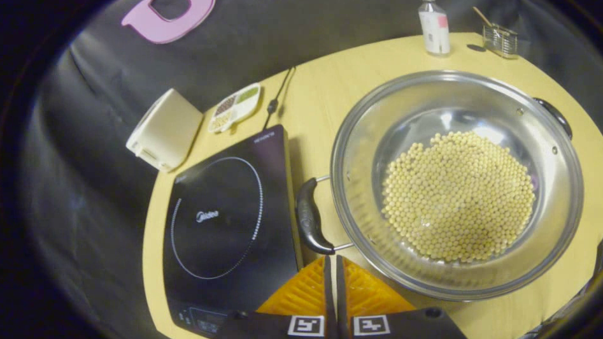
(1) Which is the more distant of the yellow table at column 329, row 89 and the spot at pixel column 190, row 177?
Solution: yellow table at column 329, row 89
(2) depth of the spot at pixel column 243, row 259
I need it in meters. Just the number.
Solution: 0.200
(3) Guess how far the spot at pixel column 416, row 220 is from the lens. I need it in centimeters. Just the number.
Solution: 19.1
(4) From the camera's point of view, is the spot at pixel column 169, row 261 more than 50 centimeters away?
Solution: No.
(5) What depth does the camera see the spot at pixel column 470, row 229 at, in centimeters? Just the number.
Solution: 15.4
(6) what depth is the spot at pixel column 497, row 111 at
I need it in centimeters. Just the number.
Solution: 16.5
